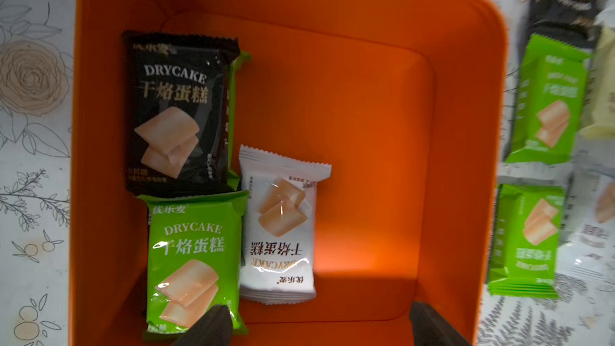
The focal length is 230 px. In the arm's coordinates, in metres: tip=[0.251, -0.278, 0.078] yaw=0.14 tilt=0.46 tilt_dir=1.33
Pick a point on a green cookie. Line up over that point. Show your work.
Green cookie: at (194, 260)
Where the gripper would land: (300, 264)
Gap right in the image ≈ -0.057 m
Gap up in the image ≈ 0.011 m
Image right, in the arm's axes = (cos(yaw), sin(yaw)) = (cos(0.14), sin(0.14)) = (0.990, 0.140)
Image up, in the arm's axes = (-sin(yaw), cos(yaw)) = (-0.140, 0.990)
Move = gap right × image right + gap up × image up = -0.057 × (0.990, 0.140) + 0.011 × (-0.140, 0.990) = (-0.058, 0.003) m
New position = tip + move = (0.251, -0.278) + (-0.058, 0.003) = (0.193, -0.275) m
Distance to move = √((-0.058)² + 0.003²) = 0.058 m
Lined up to begin with (within 0.02 m)? 0.058 ≥ 0.02, so no
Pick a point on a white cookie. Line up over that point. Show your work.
White cookie: at (280, 225)
Where the gripper would land: (300, 264)
Gap right in the image ≈ -0.012 m
Gap up in the image ≈ 0.024 m
Image right, in the arm's axes = (cos(yaw), sin(yaw)) = (cos(0.14), sin(0.14)) = (0.990, 0.140)
Image up, in the arm's axes = (-sin(yaw), cos(yaw)) = (-0.140, 0.990)
Move = gap right × image right + gap up × image up = -0.012 × (0.990, 0.140) + 0.024 × (-0.140, 0.990) = (-0.015, 0.022) m
New position = tip + move = (0.251, -0.278) + (-0.015, 0.022) = (0.236, -0.256) m
Distance to move = √((-0.015)² + 0.022²) = 0.027 m
Lined up to begin with (within 0.02 m)? 0.027 ≥ 0.02, so no
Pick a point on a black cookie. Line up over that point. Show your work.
Black cookie: at (180, 113)
Where the gripper would land: (300, 264)
Gap right in the image ≈ -0.061 m
Gap up in the image ≈ 0.081 m
Image right, in the arm's axes = (cos(yaw), sin(yaw)) = (cos(0.14), sin(0.14)) = (0.990, 0.140)
Image up, in the arm's axes = (-sin(yaw), cos(yaw)) = (-0.140, 0.990)
Move = gap right × image right + gap up × image up = -0.061 × (0.990, 0.140) + 0.081 × (-0.140, 0.990) = (-0.072, 0.072) m
New position = tip + move = (0.251, -0.278) + (-0.072, 0.072) = (0.179, -0.206) m
Distance to move = √((-0.072)² + 0.072²) = 0.102 m
Lined up to begin with (within 0.02 m)? 0.102 ≥ 0.02, so no
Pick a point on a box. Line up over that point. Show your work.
Box: at (463, 153)
Where the gripper would land: (300, 264)
Gap right in the image ≈ 0.099 m
Gap up in the image ≈ 0.065 m
Image right, in the arm's axes = (cos(yaw), sin(yaw)) = (cos(0.14), sin(0.14)) = (0.990, 0.140)
Image up, in the arm's axes = (-sin(yaw), cos(yaw)) = (-0.140, 0.990)
Move = gap right × image right + gap up × image up = 0.099 × (0.990, 0.140) + 0.065 × (-0.140, 0.990) = (0.089, 0.078) m
New position = tip + move = (0.251, -0.278) + (0.089, 0.078) = (0.340, -0.200) m
Distance to move = √(0.089² + 0.078²) = 0.118 m
Lined up to begin with (within 0.02 m)? 0.118 ≥ 0.02, so no
